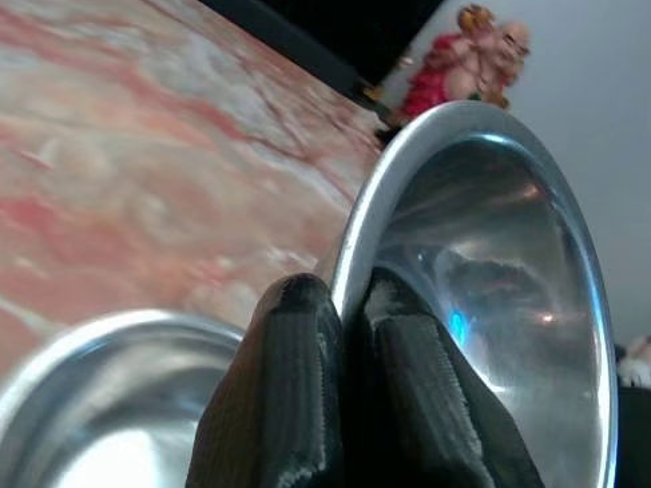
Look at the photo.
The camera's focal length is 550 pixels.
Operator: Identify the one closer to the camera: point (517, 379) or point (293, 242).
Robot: Point (517, 379).
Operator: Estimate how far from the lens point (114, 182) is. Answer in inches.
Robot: 14.0 in.
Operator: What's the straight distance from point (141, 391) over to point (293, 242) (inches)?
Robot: 9.7 in.
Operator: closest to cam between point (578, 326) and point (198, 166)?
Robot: Point (578, 326).
